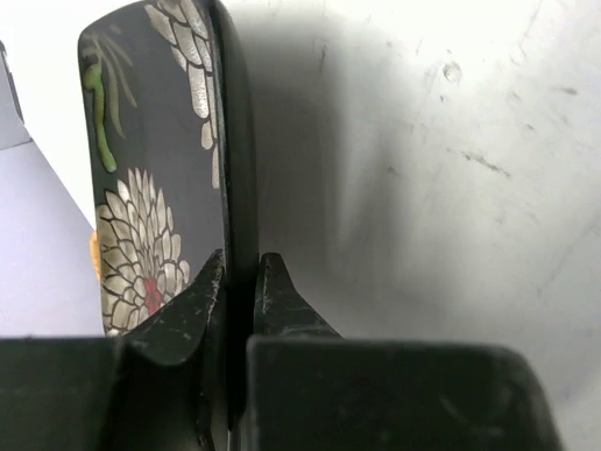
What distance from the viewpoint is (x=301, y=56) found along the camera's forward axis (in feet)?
0.476

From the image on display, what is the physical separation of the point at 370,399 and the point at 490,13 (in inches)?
3.73

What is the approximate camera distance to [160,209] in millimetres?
209

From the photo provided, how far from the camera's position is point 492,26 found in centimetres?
9.9

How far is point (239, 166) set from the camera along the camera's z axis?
122mm

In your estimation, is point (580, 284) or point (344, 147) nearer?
point (580, 284)

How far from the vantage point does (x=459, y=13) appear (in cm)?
10.3

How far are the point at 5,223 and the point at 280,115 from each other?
51.1 centimetres

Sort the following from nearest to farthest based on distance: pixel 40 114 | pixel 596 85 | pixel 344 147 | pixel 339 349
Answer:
pixel 339 349 < pixel 596 85 < pixel 344 147 < pixel 40 114

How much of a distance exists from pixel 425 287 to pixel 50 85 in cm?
38.6

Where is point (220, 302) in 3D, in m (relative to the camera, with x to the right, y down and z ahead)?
(-0.017, 0.017, 0.099)

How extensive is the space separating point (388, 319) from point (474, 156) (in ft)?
0.227

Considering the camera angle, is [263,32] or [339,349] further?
[263,32]

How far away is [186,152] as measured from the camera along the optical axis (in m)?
0.175

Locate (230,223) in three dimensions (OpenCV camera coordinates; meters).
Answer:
(-0.019, -0.001, 0.120)

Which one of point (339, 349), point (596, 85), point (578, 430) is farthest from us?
point (578, 430)

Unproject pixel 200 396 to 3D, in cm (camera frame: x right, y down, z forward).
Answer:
(-1.5, 2.6, 6.9)

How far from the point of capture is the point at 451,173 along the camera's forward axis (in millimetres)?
121

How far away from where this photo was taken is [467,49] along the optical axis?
105mm

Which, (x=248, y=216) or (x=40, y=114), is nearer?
(x=248, y=216)

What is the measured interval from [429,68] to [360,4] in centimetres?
2.7

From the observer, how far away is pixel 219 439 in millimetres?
95

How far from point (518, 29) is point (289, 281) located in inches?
2.93
